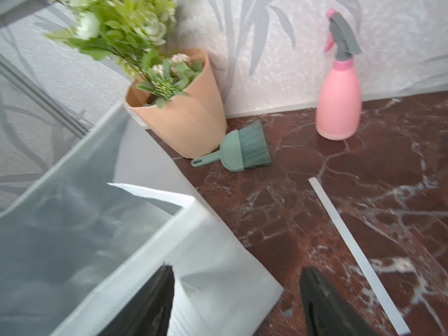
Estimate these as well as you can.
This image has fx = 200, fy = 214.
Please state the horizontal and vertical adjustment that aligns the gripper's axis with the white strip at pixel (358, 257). Right by 7.1 in, down by 6.5 in.
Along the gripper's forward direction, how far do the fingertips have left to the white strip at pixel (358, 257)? 5.7 in.
